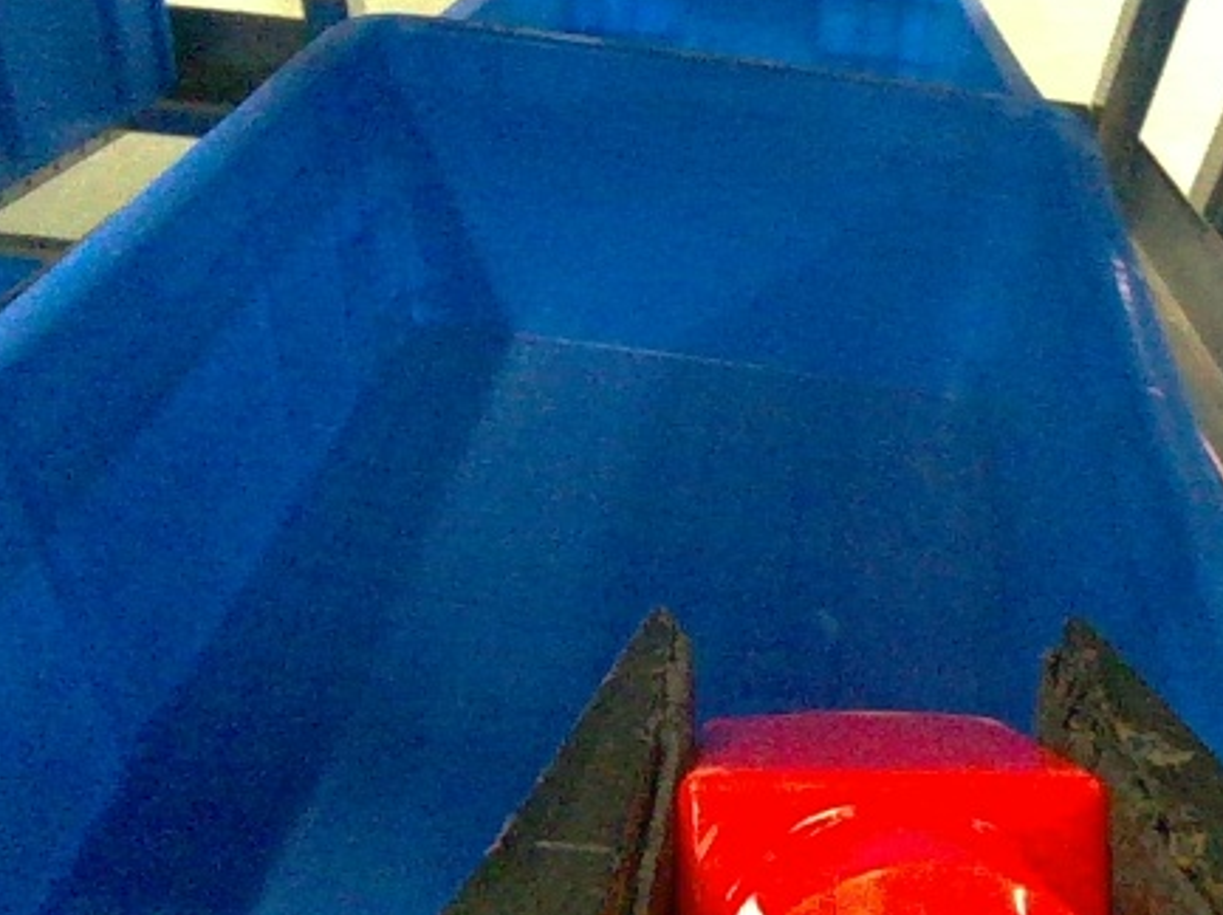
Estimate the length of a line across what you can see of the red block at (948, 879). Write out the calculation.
Actual size ≈ 3.0 cm
Edges: (679, 879), (1108, 879)
Size in pixels = 1108 - 679 = 429 px
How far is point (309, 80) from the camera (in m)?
0.455
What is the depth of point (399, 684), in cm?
42.4
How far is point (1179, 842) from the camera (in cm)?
7.0
